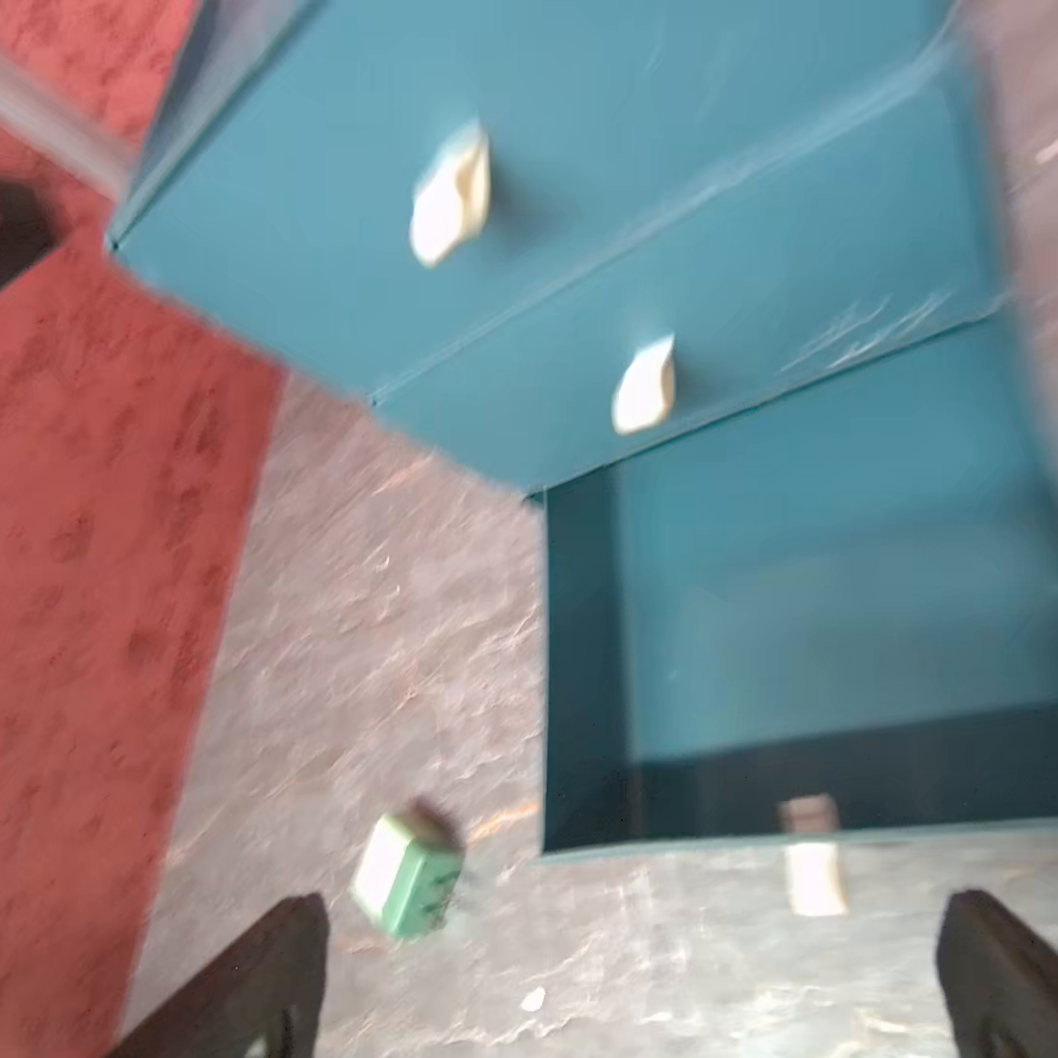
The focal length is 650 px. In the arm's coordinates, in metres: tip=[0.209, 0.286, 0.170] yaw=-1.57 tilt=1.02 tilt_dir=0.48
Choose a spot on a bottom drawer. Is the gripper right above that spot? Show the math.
Bottom drawer: pixel (830, 615)
Where the gripper would land: (913, 896)
Gap right in the image ≈ -0.016 m
Gap up in the image ≈ 0.092 m
Image right, in the arm's axes = (cos(yaw), sin(yaw)) = (cos(-1.57), sin(-1.57)) = (0.001, -1.000)
Image up, in the arm's axes = (-sin(yaw), cos(yaw)) = (1.000, 0.001)
Move = gap right · image right + gap up · image up = -0.016 · (0.001, -1.000) + 0.092 · (1.000, 0.001) = (0.092, 0.016) m
Target = tip + move = (0.209, 0.286) + (0.092, 0.016) = (0.301, 0.302) m
Length of the move = √(0.092² + 0.016²) = 0.093 m
Lined up (within 0.02 m)? 0.093 ≥ 0.02, so no
